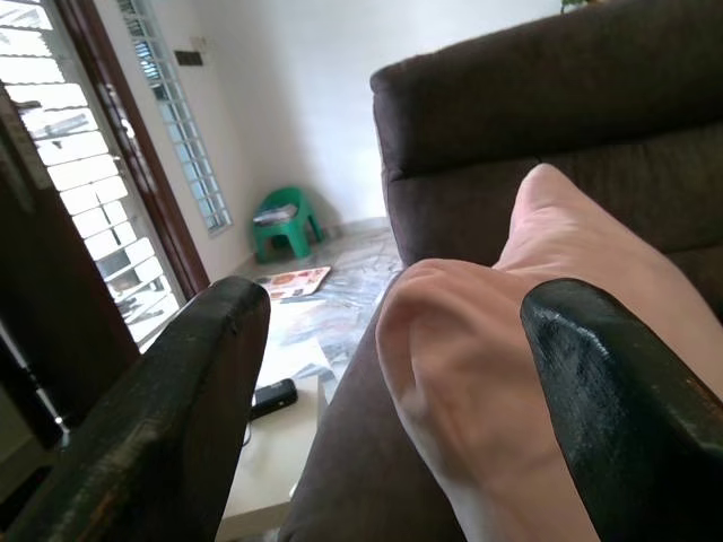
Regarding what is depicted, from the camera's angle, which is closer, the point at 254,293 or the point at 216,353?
the point at 216,353

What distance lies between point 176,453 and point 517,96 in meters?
0.83

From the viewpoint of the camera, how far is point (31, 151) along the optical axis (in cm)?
84.2

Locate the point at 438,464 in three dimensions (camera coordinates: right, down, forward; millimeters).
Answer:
(41, 113, 257)

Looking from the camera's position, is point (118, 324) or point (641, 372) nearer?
point (641, 372)

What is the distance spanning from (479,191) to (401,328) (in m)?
0.60

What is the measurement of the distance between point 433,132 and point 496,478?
0.68 meters

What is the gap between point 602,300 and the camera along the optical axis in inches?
3.22

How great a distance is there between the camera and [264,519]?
711mm

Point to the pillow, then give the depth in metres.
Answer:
(480, 356), 0.228 metres

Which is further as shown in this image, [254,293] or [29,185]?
[29,185]

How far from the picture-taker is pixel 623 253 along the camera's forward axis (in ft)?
1.20

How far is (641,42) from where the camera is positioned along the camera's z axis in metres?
0.75

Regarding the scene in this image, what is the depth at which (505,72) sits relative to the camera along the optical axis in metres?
0.78

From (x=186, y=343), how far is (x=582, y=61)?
87.0 centimetres

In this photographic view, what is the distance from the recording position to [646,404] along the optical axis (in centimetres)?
6.1

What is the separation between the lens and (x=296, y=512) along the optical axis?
15.72 inches

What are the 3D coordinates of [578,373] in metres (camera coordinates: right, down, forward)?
(0.036, 0.018, 0.077)
